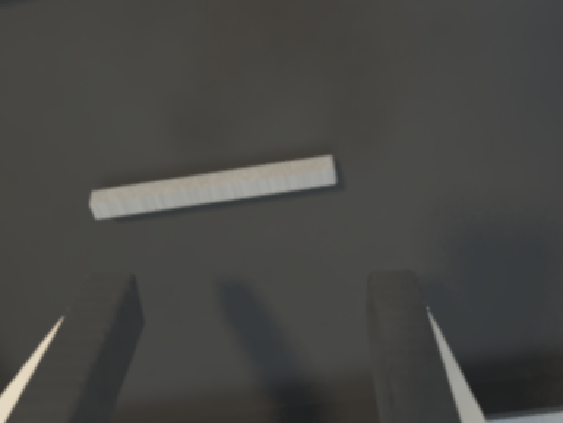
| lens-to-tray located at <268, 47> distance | 12.2 centimetres |
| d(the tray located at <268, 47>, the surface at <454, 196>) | 6.3 centimetres |
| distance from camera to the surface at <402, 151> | 13.5 centimetres |
